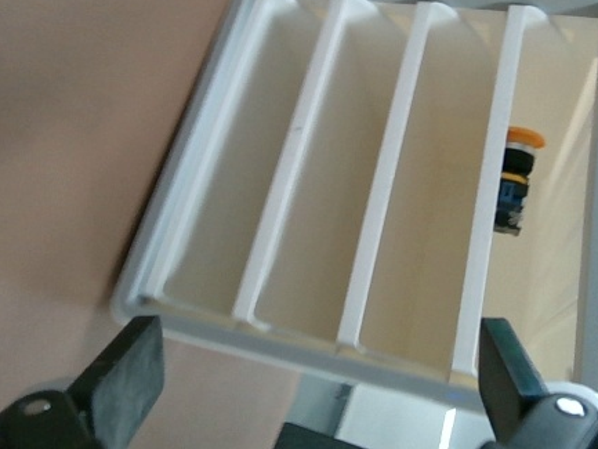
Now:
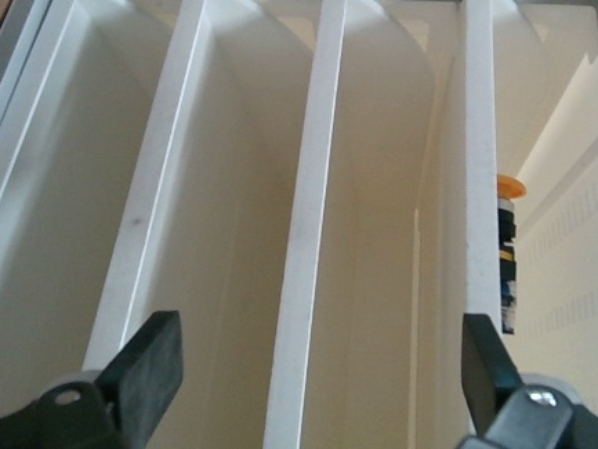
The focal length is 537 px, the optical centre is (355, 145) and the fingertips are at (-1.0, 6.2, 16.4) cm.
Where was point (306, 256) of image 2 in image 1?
[384, 183]
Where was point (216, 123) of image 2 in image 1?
[343, 83]
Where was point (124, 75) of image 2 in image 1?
[289, 49]
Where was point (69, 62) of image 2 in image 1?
[259, 40]
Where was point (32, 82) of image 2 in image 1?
[239, 53]
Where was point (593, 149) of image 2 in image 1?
[586, 125]
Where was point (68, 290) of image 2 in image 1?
[245, 184]
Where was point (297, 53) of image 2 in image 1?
[399, 40]
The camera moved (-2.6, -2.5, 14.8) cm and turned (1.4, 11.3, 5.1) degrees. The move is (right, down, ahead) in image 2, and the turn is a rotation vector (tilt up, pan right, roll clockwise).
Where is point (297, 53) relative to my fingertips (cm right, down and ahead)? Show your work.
Match in image 1: (399, 40)
Lens distortion: small, but there's too little parallax to triangulate reliably
Depth ≈ 30.1 cm
Right of the camera = (x − centre x) × depth ÷ focal length = (297 − 355) × 30.1 ÷ 537 = -3.3 cm
Down from the camera = (y − centre y) × depth ÷ focal length = (53 − 145) × 30.1 ÷ 537 = -5.2 cm
From the fingertips = (right, down, depth) − fingertips = (-3.3, -5.2, 30.1) − (-1.0, 6.2, 16.4) = (-2.3, -11.4, 13.7) cm
Between the fingers? no
